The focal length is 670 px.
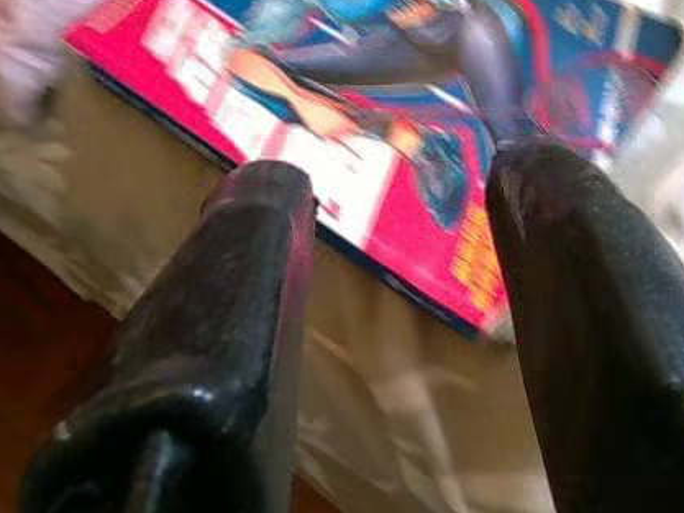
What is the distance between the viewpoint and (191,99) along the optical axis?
25.3 centimetres

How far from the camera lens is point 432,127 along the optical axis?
240mm

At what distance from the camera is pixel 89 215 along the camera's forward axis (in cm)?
29.0

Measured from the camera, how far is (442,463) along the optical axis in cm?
23.0

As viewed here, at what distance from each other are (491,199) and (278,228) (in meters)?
0.049

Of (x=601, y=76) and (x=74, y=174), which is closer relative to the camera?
(x=601, y=76)

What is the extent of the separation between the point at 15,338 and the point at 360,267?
63.3cm

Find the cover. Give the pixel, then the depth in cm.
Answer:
(361,61), 25.5 cm

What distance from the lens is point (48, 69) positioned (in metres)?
0.281

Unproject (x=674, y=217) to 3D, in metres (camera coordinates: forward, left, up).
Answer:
(0.227, -0.118, 0.014)

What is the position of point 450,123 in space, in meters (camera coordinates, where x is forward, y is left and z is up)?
(0.240, -0.040, 0.049)

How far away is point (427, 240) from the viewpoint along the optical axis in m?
0.222

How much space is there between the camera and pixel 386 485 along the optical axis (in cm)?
28.4

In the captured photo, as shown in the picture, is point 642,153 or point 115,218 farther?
point 115,218

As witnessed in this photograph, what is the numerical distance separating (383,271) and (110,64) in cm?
13.6

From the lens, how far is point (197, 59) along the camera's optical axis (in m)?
0.261

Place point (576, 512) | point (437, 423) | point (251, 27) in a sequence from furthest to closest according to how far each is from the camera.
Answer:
point (251, 27), point (437, 423), point (576, 512)

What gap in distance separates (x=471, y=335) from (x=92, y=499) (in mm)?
160
